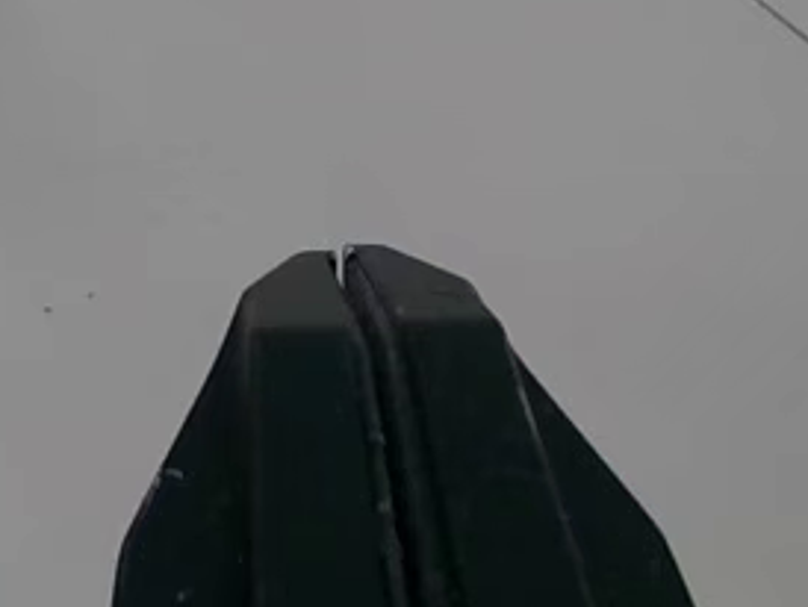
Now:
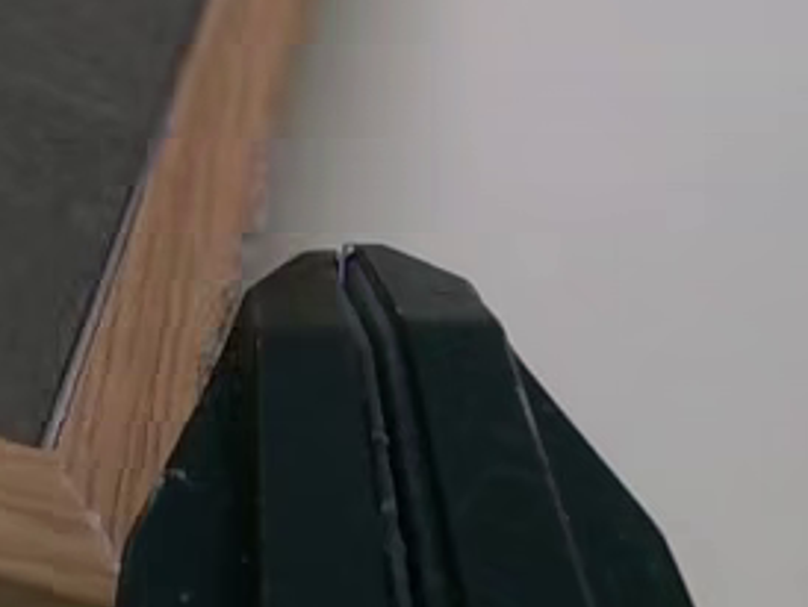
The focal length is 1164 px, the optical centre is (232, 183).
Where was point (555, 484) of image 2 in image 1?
on the gripper
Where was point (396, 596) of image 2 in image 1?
on the gripper
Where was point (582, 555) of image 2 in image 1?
on the gripper
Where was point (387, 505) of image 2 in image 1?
on the gripper
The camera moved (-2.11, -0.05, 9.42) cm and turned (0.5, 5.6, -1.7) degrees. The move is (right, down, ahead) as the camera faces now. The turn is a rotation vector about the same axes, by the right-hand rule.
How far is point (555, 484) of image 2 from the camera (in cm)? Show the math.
In image 1: it moves with the camera, so can't triangulate
Estimated depth ≈ 6.5 cm
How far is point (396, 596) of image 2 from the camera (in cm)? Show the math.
In image 1: it moves with the camera, so can't triangulate
Estimated depth ≈ 6.0 cm
